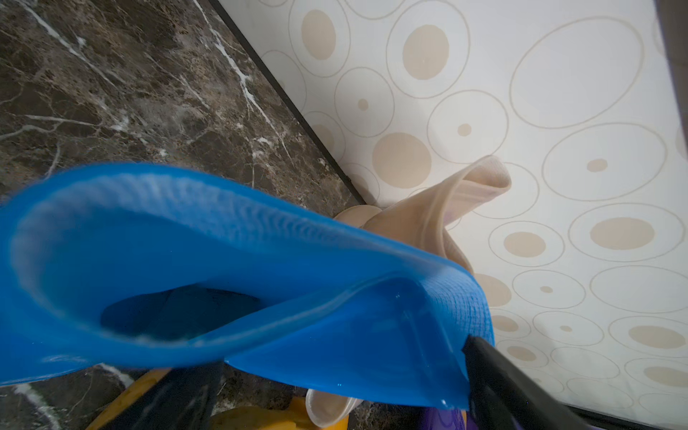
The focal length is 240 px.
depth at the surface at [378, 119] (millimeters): 396
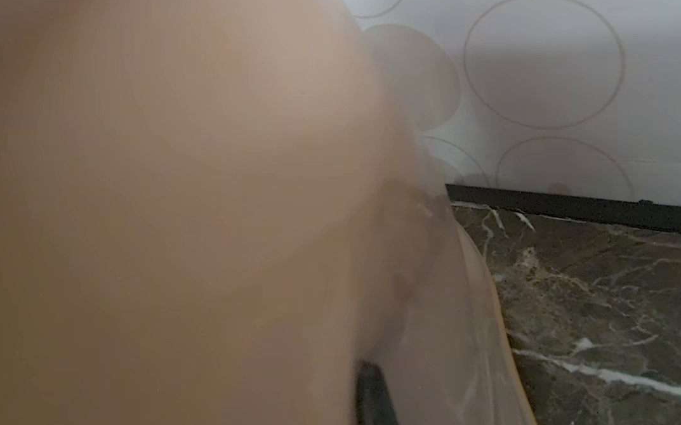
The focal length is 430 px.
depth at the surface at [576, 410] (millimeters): 251
